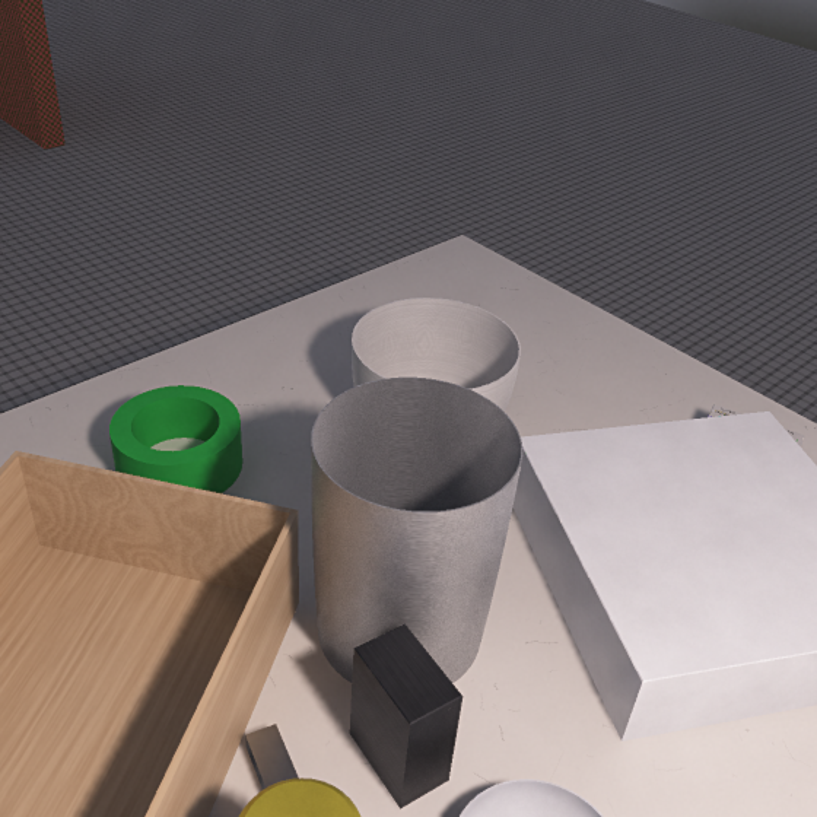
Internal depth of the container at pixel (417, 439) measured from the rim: 7.3 in
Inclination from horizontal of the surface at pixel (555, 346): 0°
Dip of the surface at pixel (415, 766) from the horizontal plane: 90°
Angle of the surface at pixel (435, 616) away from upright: 2°
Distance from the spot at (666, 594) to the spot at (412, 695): 8.6 in
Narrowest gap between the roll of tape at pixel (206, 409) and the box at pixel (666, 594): 9.5 in
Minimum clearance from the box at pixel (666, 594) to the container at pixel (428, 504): 2.5 in
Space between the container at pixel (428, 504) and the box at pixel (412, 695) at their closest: 0.2 in
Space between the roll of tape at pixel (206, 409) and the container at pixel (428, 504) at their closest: 5.7 in
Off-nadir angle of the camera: 53°
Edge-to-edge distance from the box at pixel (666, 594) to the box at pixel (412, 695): 5.0 in
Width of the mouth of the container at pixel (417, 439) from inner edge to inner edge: 5.3 in
